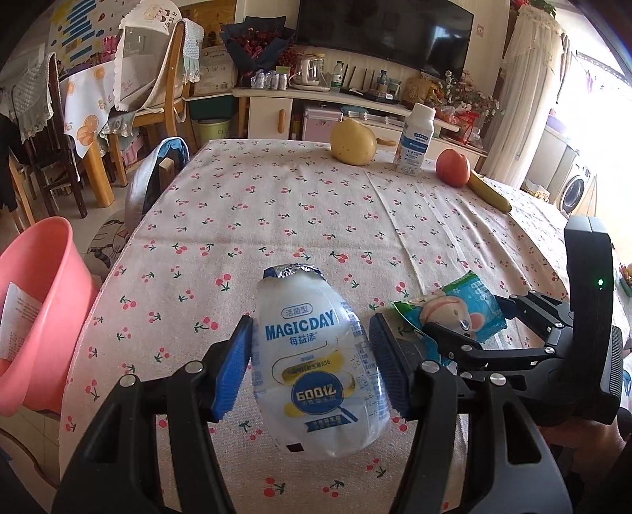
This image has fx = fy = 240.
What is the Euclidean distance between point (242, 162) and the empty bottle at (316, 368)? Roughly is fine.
35 centimeters
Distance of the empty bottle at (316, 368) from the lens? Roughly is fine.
9 centimeters
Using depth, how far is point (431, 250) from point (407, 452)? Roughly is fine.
21 centimeters
